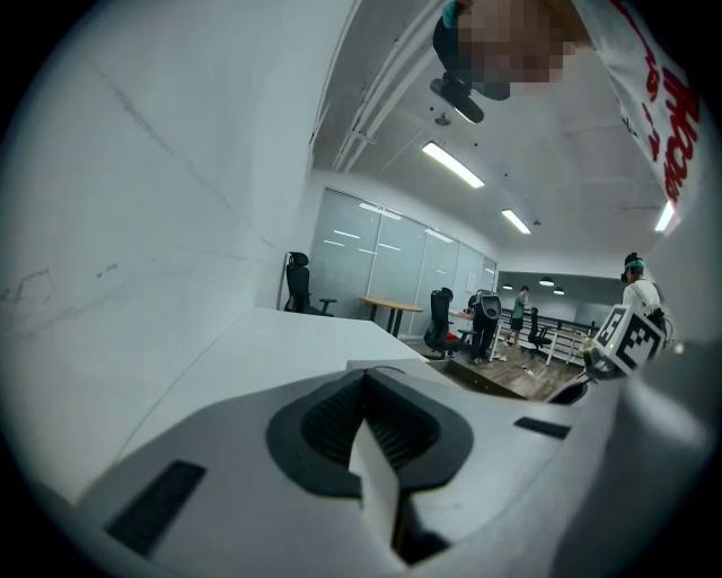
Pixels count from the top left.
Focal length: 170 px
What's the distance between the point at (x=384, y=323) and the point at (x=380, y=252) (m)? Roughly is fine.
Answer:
~1.30 m
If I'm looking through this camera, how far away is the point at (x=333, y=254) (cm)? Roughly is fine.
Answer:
It's roughly 266 cm from the lens.
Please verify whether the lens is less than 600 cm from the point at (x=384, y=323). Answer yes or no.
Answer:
yes
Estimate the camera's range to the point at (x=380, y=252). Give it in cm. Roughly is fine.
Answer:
It's roughly 295 cm from the lens.
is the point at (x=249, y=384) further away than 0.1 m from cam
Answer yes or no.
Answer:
yes
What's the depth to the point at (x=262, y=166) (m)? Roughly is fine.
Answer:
Estimated at 0.41 m.
